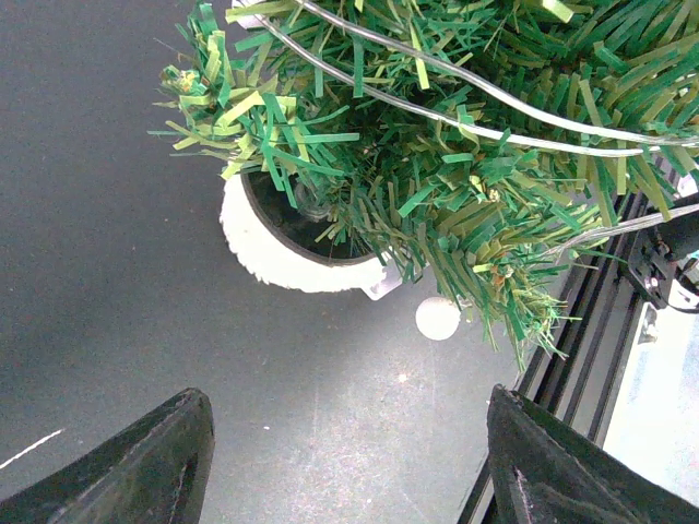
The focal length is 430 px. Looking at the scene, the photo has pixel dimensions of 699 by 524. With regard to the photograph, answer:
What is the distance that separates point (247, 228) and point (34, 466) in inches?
5.73

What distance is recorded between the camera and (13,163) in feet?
0.731

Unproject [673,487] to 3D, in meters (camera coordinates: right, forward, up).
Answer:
(0.291, 0.385, -0.201)

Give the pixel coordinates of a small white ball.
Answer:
[437, 318]

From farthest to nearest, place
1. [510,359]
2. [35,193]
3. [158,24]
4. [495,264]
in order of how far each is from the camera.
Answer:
[510,359], [158,24], [35,193], [495,264]

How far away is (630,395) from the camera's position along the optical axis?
39.7 cm

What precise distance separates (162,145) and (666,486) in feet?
1.632

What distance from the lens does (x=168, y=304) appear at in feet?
0.781

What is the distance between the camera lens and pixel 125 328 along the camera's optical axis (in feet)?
0.737

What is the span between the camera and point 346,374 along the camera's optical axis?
275 millimetres

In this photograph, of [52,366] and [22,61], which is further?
[22,61]

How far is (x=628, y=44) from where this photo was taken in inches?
3.59

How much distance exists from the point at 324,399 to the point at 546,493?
20.5 cm

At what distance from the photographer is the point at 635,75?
89 millimetres

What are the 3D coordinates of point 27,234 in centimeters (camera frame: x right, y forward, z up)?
(-16.5, 21.6, 1.6)

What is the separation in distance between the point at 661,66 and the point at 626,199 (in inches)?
18.58

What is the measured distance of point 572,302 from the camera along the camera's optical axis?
40.5cm

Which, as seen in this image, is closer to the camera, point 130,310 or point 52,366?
point 52,366
